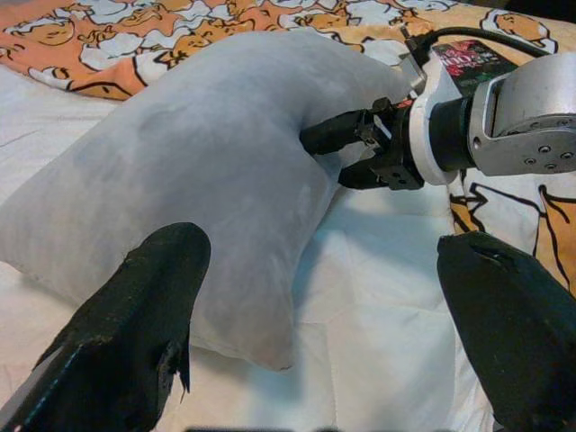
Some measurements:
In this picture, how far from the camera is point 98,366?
Looks like 5.6 cm.
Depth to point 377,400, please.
Looks like 27.4 cm.
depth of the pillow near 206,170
Roughly 21.3 cm from the viewpoint.
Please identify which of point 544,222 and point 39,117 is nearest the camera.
Point 544,222.
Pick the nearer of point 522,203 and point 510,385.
Point 510,385 is in front.
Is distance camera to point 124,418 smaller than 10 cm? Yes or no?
Yes
